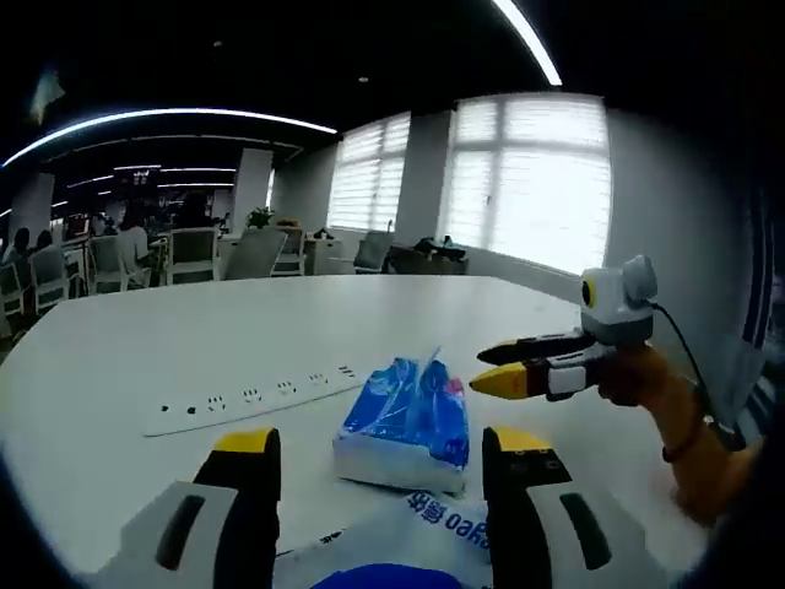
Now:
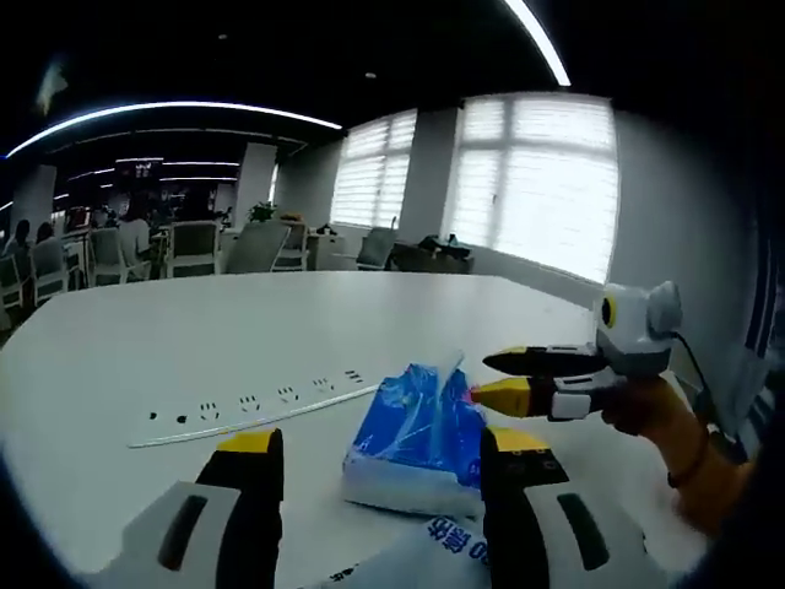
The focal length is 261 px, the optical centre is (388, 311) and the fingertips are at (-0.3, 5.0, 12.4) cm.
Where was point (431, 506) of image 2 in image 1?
[411, 481]
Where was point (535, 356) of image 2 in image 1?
[524, 345]
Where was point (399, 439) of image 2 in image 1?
[380, 418]
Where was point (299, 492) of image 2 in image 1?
[296, 470]
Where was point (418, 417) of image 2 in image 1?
[397, 400]
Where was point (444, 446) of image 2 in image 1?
[420, 424]
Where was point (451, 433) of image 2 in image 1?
[427, 414]
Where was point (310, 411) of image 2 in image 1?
[307, 402]
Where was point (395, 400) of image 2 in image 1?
[380, 389]
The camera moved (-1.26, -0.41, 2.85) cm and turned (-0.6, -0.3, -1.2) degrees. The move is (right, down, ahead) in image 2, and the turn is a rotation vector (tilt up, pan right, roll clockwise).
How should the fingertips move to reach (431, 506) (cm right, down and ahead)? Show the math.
Same point in image 1: (411, 481)
Lens distortion: too large to triangulate
Depth ≈ 13.2 cm
Right of the camera ≈ 2.7 cm
Down from the camera ≈ 12.6 cm
From the fingertips = (right, down, depth) - fingertips = (2.7, 12.6, 13.2) - (-0.3, 5.0, 12.4) = (3.0, 7.6, 0.8) cm
Between the fingers? no
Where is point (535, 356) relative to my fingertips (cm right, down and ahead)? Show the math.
Same point in image 1: (524, 345)
Lens distortion: too large to triangulate
Depth ≈ 21.9 cm
Right of the camera ≈ 14.1 cm
Down from the camera ≈ 4.3 cm
From the fingertips = (right, down, depth) - fingertips = (14.1, 4.3, 21.9) - (-0.3, 5.0, 12.4) = (14.4, -0.7, 9.5) cm
Between the fingers? no
